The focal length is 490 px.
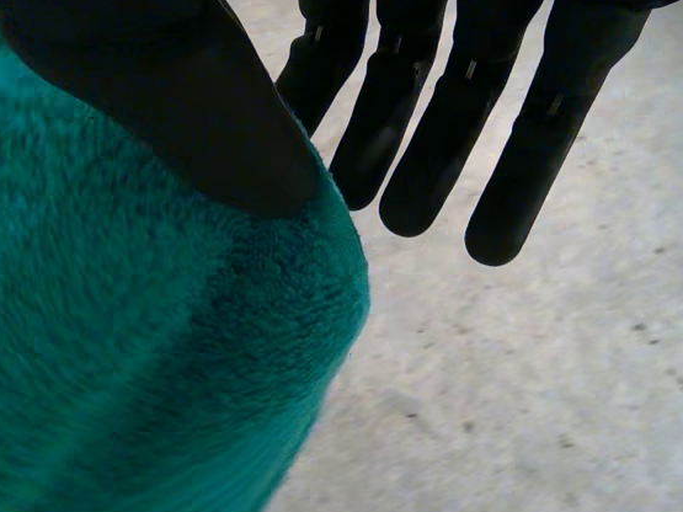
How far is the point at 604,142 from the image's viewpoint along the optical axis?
0.76 meters

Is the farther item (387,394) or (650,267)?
(650,267)

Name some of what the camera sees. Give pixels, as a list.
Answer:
- green towel (117,367)

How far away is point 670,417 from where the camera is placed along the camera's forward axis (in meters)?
0.56

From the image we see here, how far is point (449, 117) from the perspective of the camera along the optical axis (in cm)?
12.9

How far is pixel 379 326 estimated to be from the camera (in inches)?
23.03

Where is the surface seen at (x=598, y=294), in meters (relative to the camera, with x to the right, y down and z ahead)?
(0.335, 0.050, 0.627)

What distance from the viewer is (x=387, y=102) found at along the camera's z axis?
0.13 m

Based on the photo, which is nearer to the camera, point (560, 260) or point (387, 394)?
point (387, 394)

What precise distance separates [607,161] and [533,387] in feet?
1.29

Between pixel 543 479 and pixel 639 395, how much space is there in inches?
6.42

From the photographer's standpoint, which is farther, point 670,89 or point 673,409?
point 670,89

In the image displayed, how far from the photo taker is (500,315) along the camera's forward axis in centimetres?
60.1

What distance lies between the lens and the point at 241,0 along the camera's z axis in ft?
2.85

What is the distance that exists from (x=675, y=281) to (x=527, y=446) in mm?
322

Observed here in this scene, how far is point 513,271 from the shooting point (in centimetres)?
63.5

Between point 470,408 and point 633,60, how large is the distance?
2.373 feet

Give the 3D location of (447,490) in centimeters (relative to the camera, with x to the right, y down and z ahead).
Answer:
(11.0, 24.3, 50.2)
